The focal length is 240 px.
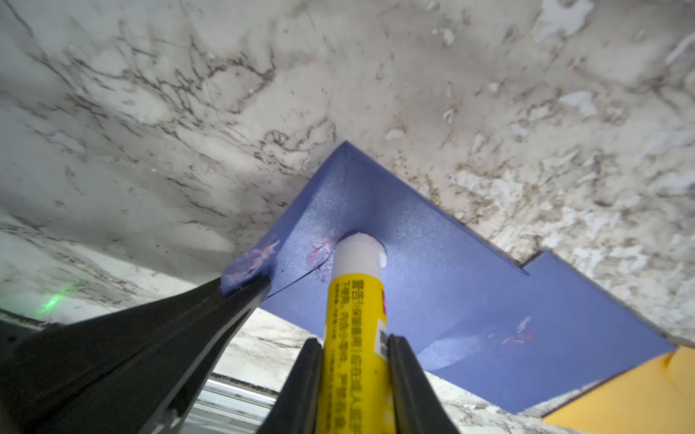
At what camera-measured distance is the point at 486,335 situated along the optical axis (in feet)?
0.492

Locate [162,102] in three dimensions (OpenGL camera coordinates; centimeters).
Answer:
(-7.6, 4.3, -9.8)

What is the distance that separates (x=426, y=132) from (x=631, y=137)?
0.076m

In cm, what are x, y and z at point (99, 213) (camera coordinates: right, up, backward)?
(-13.3, 0.1, -12.9)

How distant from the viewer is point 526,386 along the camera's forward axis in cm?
17.4

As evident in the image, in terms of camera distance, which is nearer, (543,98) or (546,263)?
(543,98)

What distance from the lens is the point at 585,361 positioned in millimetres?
156

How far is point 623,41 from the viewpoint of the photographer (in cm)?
7.8

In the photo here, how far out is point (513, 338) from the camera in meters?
0.150

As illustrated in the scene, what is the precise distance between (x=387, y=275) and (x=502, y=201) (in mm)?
63

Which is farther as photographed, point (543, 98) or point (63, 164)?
point (63, 164)

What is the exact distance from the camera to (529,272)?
125 millimetres

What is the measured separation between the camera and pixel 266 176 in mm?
111

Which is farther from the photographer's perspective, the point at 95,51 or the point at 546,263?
the point at 546,263

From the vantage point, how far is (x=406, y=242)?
0.119 metres

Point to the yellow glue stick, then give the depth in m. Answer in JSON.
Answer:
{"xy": [357, 312], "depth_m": 0.077}

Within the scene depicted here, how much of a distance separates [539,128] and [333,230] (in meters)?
0.092

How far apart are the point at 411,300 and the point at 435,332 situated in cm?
3.2
